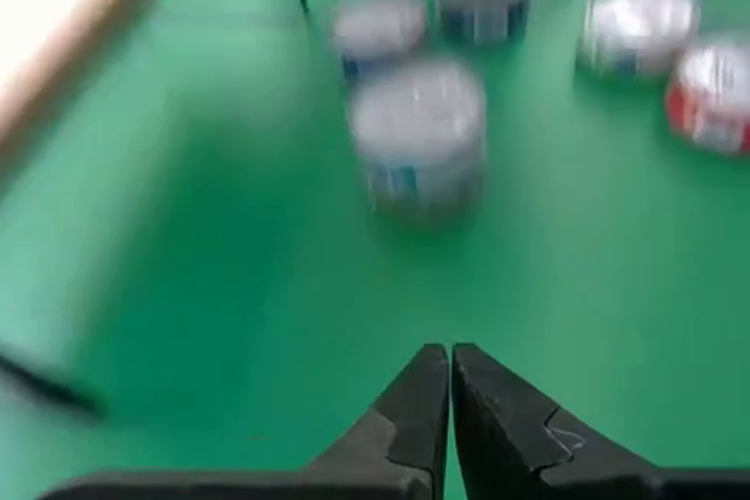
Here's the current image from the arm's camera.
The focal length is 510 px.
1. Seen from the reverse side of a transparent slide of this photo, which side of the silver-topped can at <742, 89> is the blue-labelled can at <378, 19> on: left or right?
right
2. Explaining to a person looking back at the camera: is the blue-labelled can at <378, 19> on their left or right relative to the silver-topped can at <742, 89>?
right
